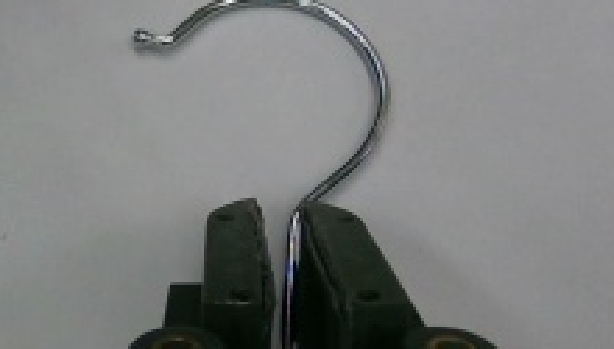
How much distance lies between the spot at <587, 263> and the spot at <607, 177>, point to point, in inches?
0.7 in.
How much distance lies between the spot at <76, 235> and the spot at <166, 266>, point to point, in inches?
0.7 in.
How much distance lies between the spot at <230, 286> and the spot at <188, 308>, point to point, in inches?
0.3 in.
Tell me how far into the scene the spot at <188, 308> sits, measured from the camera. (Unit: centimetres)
7.7 cm.
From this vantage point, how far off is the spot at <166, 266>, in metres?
0.109 m.
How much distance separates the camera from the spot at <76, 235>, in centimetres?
10.9 cm.
